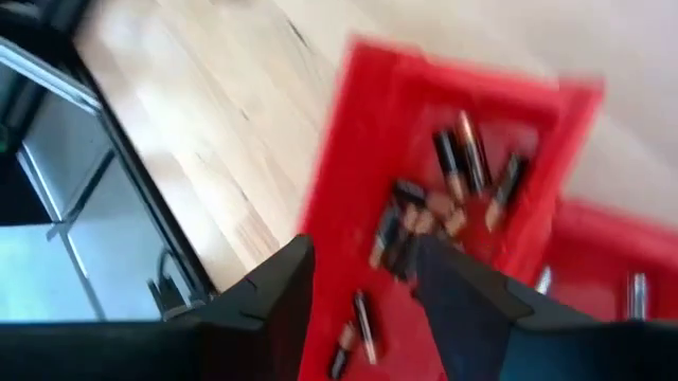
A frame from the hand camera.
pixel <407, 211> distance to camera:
23.8 centimeters
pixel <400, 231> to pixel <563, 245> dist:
9.8 centimeters
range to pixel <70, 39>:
46.7 centimeters
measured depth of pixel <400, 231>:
24.0 centimeters
